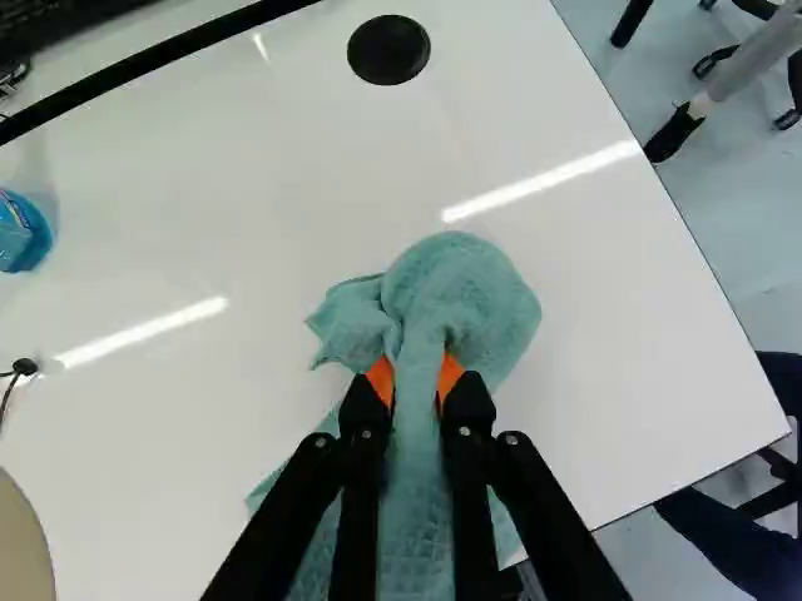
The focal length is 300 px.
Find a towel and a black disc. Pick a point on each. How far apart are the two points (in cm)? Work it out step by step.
Towel: pixel (453, 294), depth: about 15.1 cm
Black disc: pixel (389, 46), depth: about 31.9 cm
Offset in the image plane: about 28.2 cm
Depth offset = 31.9 - 15.1 = 16.8 cm
Total distance = sqrt(offset in the image plane^2 + depth offset^2) = sqrt(28.2^2 + 16.8^2) = 32.8 cm
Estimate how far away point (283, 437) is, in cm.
26.4
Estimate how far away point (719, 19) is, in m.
1.23
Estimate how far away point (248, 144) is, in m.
0.31
